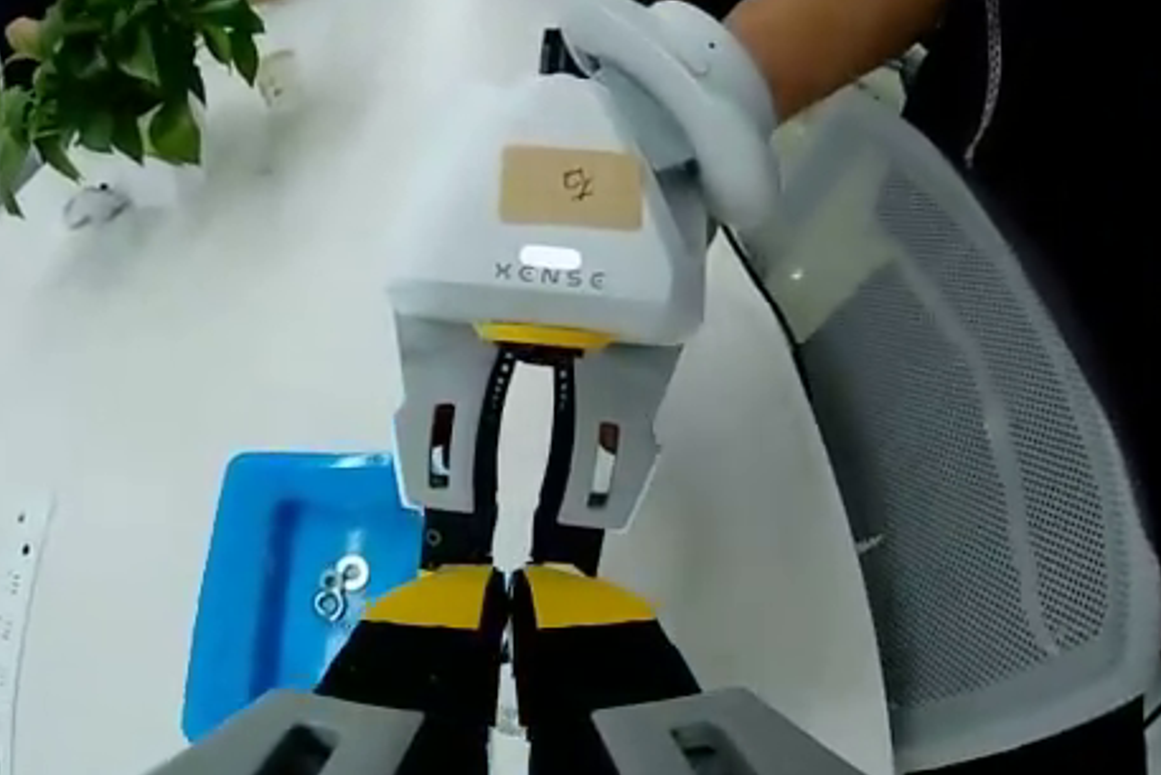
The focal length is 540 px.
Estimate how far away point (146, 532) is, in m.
0.291
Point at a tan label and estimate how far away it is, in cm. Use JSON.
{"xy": [585, 189], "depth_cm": 9.2}
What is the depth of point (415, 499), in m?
0.160
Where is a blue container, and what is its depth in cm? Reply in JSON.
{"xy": [275, 613], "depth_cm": 25.4}
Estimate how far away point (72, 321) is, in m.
0.443
